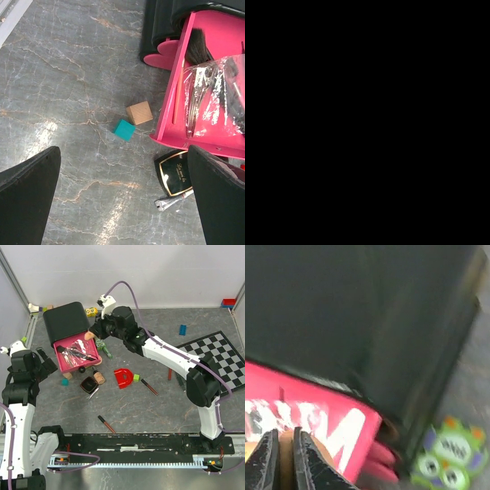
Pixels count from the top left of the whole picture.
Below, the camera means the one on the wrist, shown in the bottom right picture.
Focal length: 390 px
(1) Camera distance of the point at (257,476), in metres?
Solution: 0.093 m
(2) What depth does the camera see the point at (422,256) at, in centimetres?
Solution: 27.0 cm
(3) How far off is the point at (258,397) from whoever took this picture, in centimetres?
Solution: 29.5 cm
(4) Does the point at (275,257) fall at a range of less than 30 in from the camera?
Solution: yes
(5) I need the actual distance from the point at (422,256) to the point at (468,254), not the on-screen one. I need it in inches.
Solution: 1.3 in
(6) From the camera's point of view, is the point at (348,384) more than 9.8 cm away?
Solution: yes
